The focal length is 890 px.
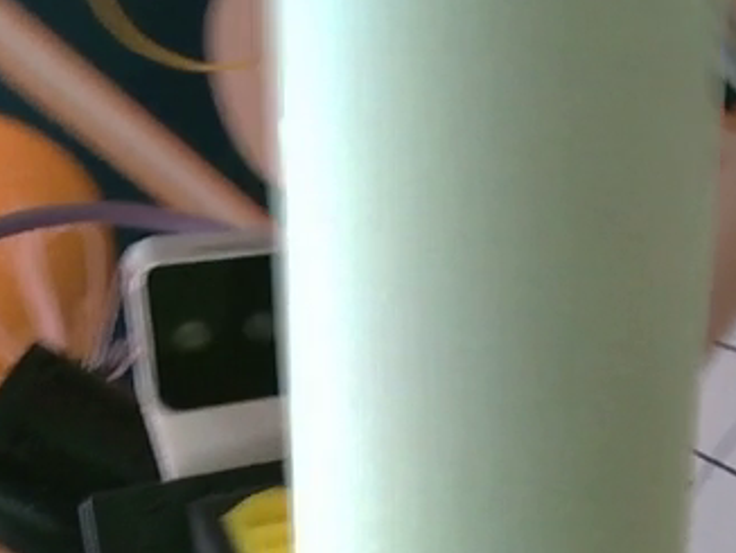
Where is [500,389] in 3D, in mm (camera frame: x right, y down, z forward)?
(10, 8, 66)

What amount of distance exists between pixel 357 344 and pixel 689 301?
2.6 centimetres

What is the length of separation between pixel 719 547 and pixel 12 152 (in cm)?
60.5

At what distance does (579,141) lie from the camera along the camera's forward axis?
65 millimetres

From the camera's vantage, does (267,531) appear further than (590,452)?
Yes

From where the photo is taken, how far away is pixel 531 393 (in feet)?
0.215

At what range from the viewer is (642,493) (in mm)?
68

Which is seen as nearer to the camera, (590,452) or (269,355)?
(590,452)

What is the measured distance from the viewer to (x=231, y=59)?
73.7 cm

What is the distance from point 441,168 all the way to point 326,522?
0.030 metres

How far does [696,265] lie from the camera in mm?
69

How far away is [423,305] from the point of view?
67 mm

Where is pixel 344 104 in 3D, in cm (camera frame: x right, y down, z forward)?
(-0.2, -1.3, 6.9)

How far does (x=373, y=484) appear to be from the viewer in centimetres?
6.9

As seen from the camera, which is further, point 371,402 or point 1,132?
point 1,132

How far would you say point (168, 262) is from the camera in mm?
228

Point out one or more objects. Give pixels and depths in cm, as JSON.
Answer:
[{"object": "paper", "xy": [491, 287], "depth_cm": 6.5}]

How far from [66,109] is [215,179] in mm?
119
